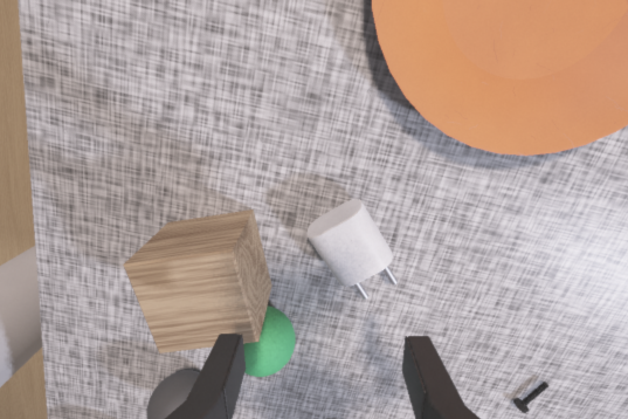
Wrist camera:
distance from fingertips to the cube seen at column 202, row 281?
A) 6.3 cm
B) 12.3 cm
A) 6.3 cm
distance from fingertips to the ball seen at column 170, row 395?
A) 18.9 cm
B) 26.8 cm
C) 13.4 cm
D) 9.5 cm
C) 13.4 cm
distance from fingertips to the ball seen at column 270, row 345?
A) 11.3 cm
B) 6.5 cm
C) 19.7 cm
B) 6.5 cm
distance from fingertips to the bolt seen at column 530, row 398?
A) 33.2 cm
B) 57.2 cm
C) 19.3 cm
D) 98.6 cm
C) 19.3 cm
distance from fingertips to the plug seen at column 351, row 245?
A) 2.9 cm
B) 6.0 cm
B) 6.0 cm
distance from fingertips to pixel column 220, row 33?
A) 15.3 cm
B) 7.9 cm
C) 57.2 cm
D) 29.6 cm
A) 15.3 cm
